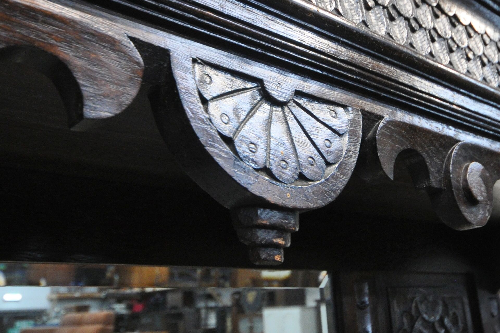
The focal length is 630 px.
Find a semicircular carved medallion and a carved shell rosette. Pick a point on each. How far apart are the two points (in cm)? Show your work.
Semicircular carved medallion: at (263, 130), depth ≈ 40.3 cm
Carved shell rosette: at (275, 126), depth ≈ 41.0 cm
Difference across the image ≈ 0.8 cm
Depth difference = 41.0 − 40.3 = 0.7 cm
Total distance = √(difference across the image² + depth difference²) = √(0.8² + 0.7²) = 1.1 cm
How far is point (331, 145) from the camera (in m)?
0.430
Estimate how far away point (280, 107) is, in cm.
42.1
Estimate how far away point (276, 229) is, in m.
0.401
